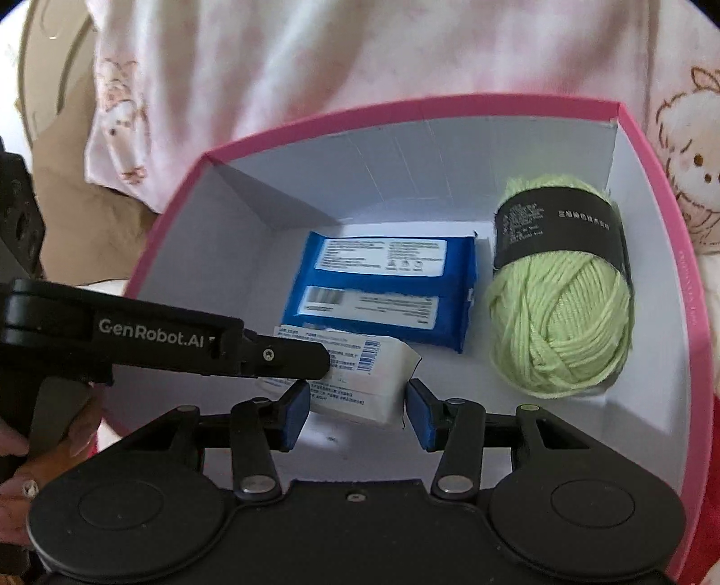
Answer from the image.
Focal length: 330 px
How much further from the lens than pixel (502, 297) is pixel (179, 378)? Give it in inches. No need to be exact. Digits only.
3
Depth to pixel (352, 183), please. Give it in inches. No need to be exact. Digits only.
9
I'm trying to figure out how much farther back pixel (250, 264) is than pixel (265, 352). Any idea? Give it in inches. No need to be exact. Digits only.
6
